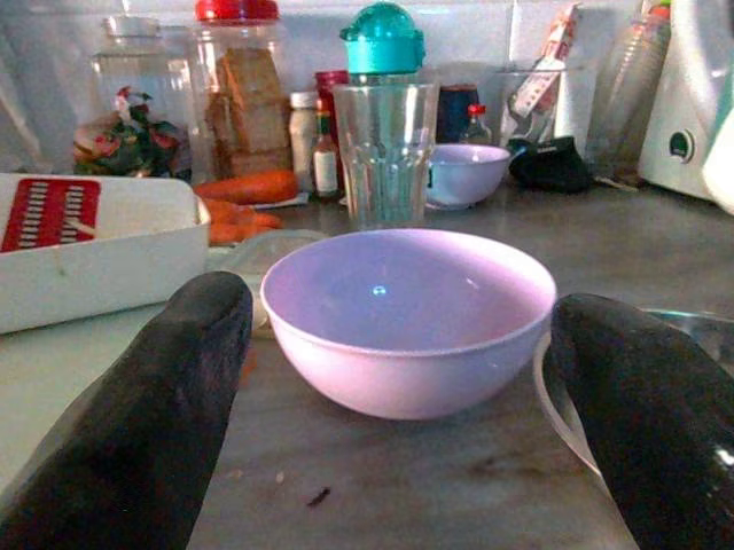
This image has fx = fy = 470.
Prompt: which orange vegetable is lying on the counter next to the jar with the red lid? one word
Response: carrot

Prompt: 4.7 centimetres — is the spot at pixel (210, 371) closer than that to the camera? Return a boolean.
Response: false

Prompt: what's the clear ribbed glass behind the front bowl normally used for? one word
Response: drinking

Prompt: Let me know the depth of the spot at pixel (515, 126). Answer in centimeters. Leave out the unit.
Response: 65.8

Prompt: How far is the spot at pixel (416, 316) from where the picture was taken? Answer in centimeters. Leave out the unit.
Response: 26.9

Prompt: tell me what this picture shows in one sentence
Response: a gripper's two black fingers are either side of an empty lilac bowl on a cluttered kitchen counter, with jars, bottles and vegetables behind it.

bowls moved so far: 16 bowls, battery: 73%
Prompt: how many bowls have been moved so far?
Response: 16 bowls

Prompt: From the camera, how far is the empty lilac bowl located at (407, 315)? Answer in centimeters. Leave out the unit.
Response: 27.0

